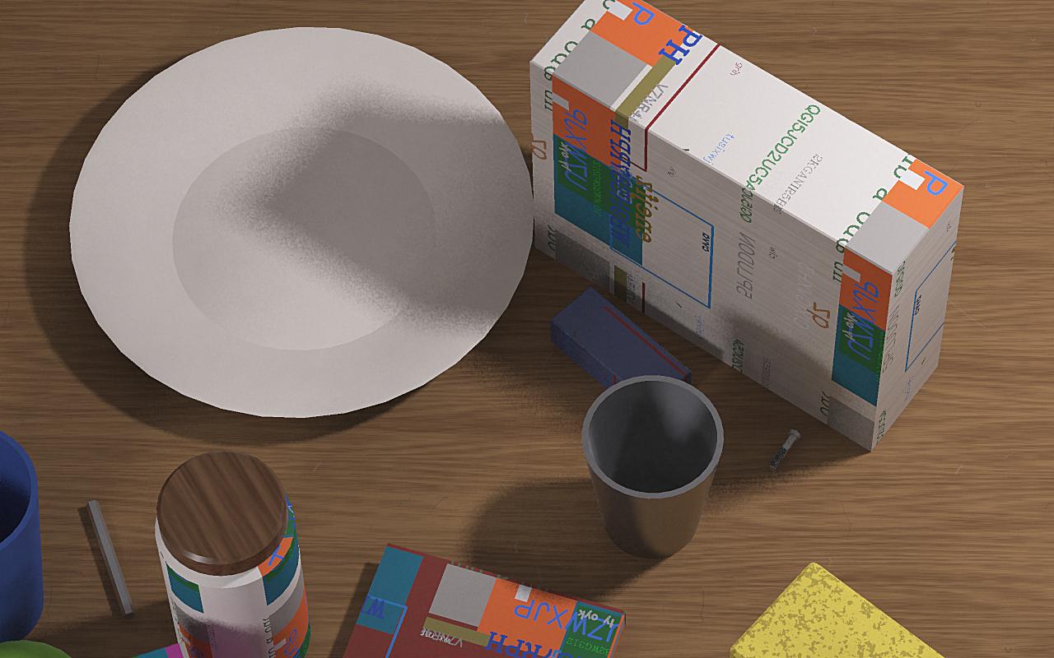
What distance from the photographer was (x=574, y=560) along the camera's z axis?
1850mm

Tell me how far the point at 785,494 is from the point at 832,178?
182 mm

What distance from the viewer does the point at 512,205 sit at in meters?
1.933

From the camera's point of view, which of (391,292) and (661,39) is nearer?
(661,39)

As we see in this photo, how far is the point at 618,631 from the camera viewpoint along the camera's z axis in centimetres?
181.6

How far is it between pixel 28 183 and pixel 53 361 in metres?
0.108

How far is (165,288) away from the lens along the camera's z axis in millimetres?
1926

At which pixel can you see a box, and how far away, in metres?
(741, 214), 1.783 metres

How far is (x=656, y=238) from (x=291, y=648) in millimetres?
266

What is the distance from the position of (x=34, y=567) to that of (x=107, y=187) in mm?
242

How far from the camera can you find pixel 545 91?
1.814 metres

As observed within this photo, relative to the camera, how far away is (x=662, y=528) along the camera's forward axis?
5.950 feet

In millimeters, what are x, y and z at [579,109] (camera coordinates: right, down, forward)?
(25, -103, 1806)

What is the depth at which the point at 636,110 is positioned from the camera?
1.786m

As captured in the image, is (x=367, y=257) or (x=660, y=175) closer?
(x=660, y=175)

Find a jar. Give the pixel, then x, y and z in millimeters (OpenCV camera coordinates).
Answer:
(232, 559), at (-131, 102, 1702)

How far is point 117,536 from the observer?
1861 mm

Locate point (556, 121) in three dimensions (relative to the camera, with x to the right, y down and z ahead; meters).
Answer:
(0.014, -0.099, 1.829)
